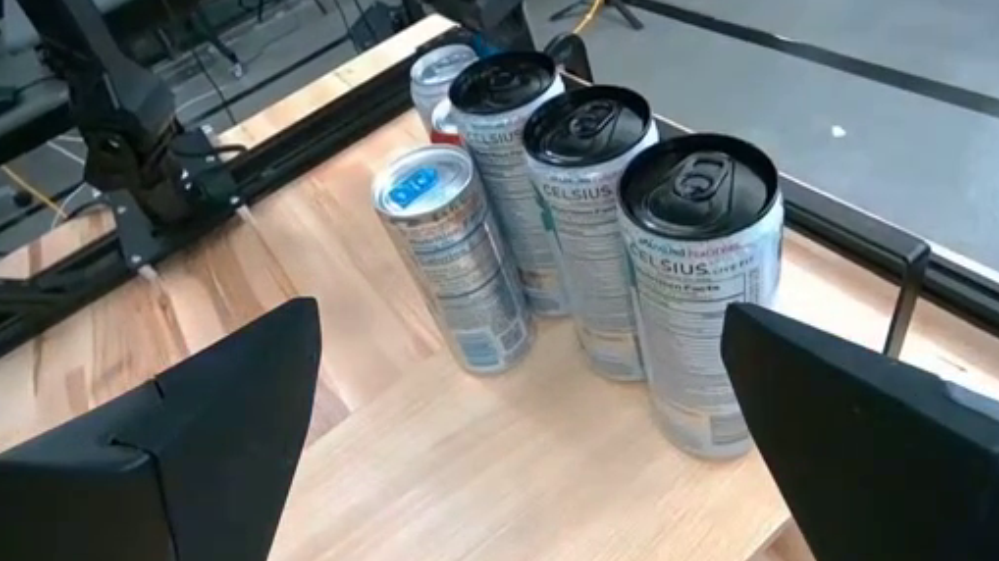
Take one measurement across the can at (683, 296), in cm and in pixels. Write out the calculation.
Actual size ≈ 4.9 cm
Opposite edges: (634, 296), (774, 296)
Size in the image = 774 - 634 = 140 px
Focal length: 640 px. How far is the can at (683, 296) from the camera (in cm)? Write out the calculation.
Distance = focal length × actual size / size in the image = 640 × 4.9 / 140 = 22.4 cm
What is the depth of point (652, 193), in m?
0.228
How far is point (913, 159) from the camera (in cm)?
154.7
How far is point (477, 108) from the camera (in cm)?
30.2
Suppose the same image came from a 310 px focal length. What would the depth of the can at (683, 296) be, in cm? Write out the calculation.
Distance = focal length × actual size / size in the image = 310 × 4.9 / 140 = 10.8 cm
